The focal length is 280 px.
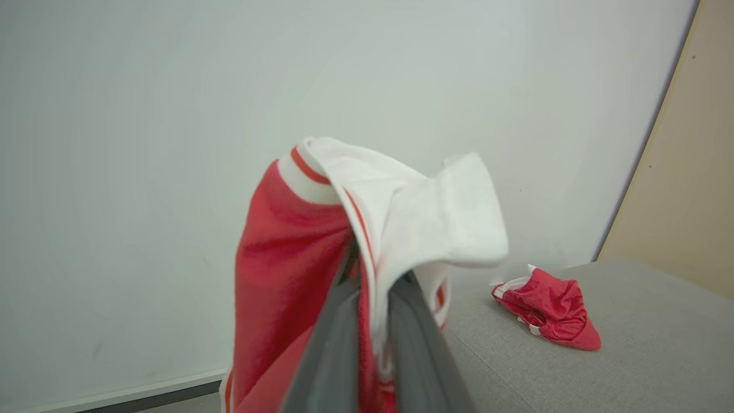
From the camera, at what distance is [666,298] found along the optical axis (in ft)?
2.28

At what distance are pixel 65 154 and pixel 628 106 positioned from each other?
1785mm

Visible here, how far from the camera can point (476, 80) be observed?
2.419 feet

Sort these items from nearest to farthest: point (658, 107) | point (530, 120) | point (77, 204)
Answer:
point (77, 204), point (530, 120), point (658, 107)

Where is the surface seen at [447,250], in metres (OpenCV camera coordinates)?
(0.022, 0.009, 0.077)

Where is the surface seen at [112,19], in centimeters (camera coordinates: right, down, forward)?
(-38.4, -29.9, 39.3)

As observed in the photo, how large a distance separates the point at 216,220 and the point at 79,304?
29.0 centimetres

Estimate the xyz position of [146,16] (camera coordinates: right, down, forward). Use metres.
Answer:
(-0.343, -0.313, 0.411)

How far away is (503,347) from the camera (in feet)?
1.67

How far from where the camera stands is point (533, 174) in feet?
3.23

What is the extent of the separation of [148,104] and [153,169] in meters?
0.11

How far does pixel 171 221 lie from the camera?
0.53 metres

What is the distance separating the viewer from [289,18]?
50.1 cm

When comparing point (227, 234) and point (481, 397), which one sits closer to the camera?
point (481, 397)

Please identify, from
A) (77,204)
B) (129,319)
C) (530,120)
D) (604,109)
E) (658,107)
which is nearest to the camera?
(77,204)

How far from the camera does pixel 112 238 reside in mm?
489

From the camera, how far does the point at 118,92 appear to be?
0.43m

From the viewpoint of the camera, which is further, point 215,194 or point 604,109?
point 604,109

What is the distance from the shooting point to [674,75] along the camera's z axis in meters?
1.15

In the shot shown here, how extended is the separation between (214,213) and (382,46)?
19.52 inches

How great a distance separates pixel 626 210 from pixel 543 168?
2.279 feet

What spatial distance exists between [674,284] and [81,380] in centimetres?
152.0
